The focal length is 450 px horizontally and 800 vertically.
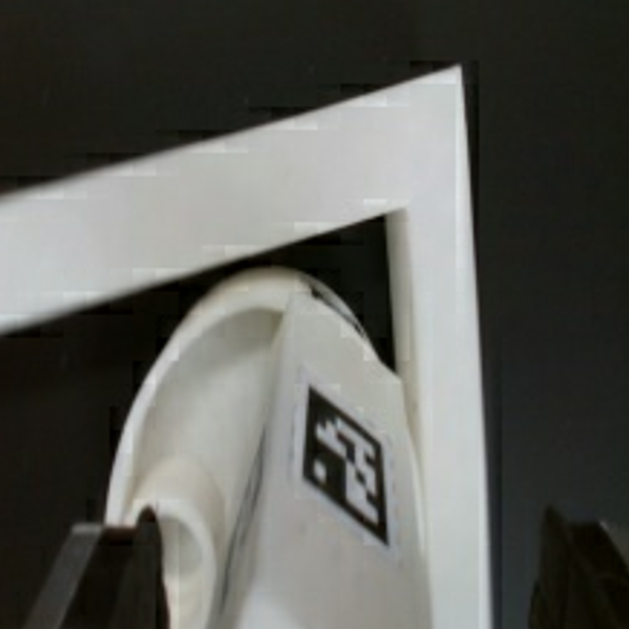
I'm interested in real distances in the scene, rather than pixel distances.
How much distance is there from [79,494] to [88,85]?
8.1 centimetres

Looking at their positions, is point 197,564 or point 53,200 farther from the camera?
point 197,564

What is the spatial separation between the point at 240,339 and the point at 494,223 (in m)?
0.097

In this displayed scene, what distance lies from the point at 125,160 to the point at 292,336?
0.078 meters

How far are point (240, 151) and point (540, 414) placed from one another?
131 millimetres

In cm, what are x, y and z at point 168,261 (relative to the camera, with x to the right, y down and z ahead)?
(-4.1, -0.9, 13.0)

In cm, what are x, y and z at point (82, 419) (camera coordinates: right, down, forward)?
(-8.2, 2.1, 16.3)

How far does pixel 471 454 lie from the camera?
147mm

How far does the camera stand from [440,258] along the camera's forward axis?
0.139 metres

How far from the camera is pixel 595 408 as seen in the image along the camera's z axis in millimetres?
182

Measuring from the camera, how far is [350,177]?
134 millimetres

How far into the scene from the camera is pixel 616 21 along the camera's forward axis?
0.167m

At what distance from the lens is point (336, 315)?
136 millimetres

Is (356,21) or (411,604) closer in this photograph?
(411,604)

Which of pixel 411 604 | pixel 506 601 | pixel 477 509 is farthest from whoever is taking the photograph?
pixel 506 601

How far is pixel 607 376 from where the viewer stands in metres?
0.181

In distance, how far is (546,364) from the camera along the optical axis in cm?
17.9

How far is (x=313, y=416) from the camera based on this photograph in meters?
0.103

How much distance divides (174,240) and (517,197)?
12.4 cm

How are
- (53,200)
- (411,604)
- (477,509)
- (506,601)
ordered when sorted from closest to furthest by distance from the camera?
(411,604), (53,200), (477,509), (506,601)

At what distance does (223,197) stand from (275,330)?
3.4 centimetres

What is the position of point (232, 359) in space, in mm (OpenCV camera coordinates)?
(-28, 9, 155)

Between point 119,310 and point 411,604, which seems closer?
point 411,604
